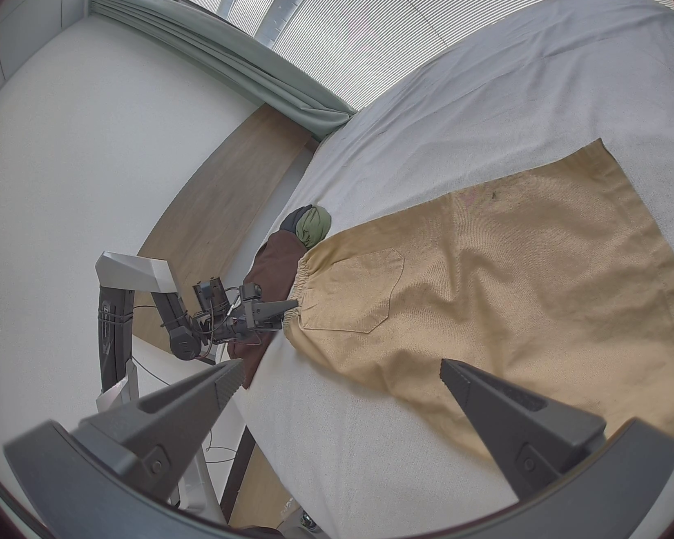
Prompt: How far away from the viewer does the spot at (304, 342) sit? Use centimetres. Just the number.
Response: 29.0

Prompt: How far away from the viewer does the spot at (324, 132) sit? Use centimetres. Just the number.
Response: 118.4

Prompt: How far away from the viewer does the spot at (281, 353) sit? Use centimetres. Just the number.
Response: 40.4

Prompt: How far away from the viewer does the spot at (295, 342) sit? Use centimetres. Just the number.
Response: 31.1

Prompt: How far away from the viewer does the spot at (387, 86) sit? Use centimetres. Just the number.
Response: 91.2

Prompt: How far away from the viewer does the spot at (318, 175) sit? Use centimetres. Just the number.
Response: 83.4

